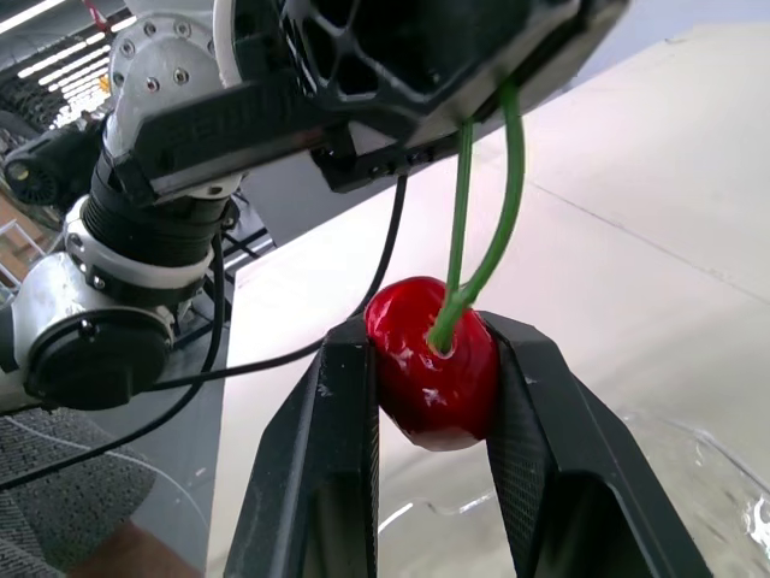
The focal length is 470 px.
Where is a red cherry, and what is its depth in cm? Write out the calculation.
Position in the image: (437, 396)
Edges: (420, 277), (451, 449)
Size in pixels = √((451 - 420)² + (449 - 277)²) = 175 px
True size ≈ 3.0 cm
Distance = focal length × true size / size in pixels = 470 × 3.0 / 175 = 8.1 cm
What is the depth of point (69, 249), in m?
0.216
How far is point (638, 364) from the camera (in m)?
0.279
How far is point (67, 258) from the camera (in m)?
0.224
